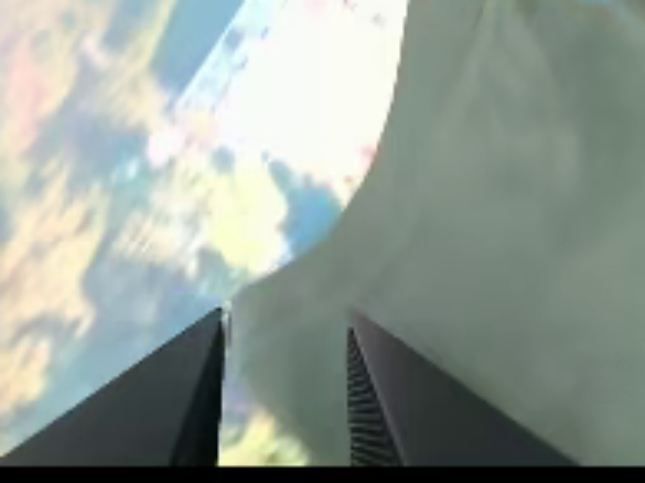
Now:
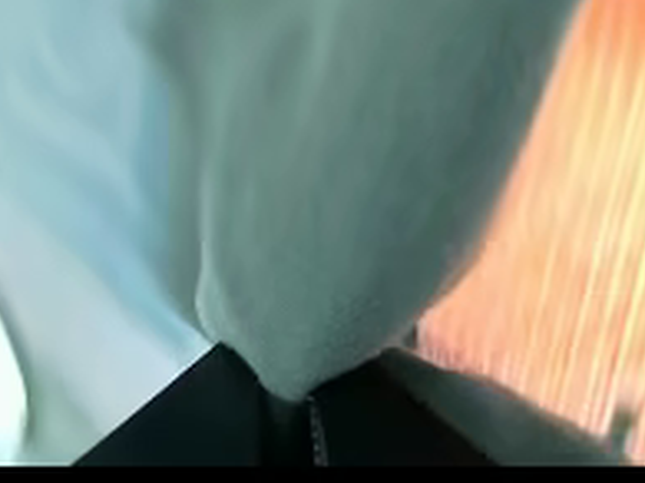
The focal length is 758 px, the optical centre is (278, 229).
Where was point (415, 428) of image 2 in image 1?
on the gripper
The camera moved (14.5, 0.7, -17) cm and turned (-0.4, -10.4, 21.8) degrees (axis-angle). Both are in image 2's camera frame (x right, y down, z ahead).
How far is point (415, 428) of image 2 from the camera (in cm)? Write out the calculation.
Same point in image 1: it moves with the camera, so can't triangulate
Depth ≈ 13.2 cm
